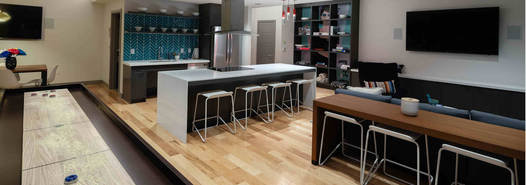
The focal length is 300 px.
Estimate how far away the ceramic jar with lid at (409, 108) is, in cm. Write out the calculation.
Opposite edges: (409, 97), (409, 116)
Physical size ≈ 14.7 cm
Apparent size = 116 - 97 = 19 px
Depth = focal length × physical size / apparent size = 300 × 14.7 / 19 = 232.1 cm
